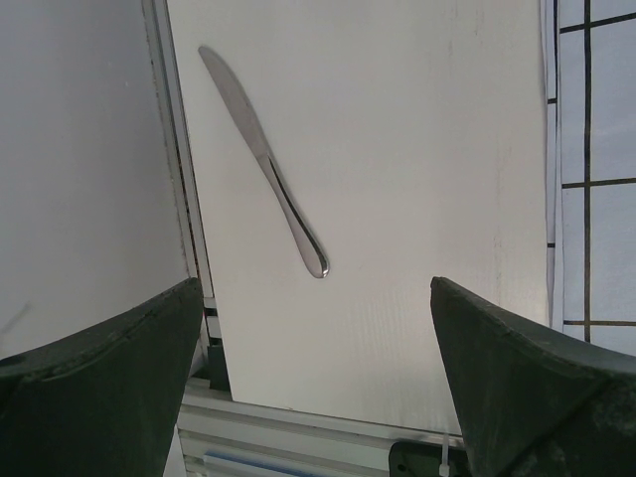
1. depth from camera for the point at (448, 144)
236 mm
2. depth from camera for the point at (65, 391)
70 mm
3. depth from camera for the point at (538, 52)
209 mm
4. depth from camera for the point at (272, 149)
282 mm
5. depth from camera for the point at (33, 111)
265 mm
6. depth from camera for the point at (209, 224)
318 mm
